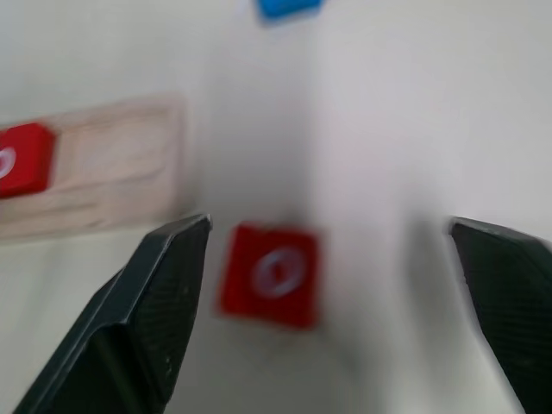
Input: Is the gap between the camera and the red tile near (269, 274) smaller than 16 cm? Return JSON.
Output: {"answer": true}
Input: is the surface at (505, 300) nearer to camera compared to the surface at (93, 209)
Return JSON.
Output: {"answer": true}
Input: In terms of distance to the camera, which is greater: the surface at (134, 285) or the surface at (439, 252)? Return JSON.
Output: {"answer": "surface at (439, 252)"}
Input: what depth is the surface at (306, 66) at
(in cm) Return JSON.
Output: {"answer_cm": 14.1}
